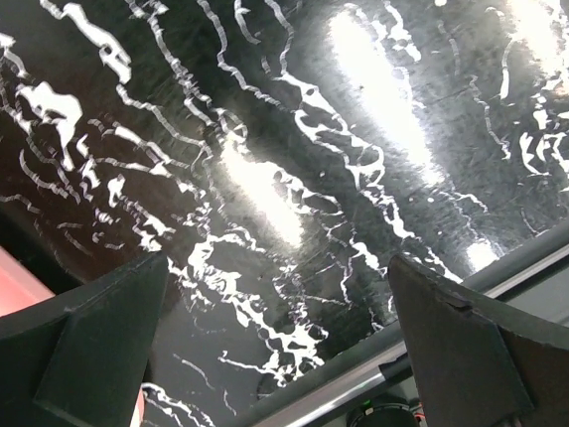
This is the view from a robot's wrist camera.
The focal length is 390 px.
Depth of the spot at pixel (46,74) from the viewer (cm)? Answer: 24.2cm, roughly.
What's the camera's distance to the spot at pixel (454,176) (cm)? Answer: 28.5cm from the camera.
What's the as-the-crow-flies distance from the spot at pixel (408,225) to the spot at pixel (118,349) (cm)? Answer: It comes to 24.0cm.
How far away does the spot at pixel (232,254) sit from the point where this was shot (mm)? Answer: 299mm, roughly.
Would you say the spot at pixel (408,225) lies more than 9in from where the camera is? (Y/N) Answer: Y.
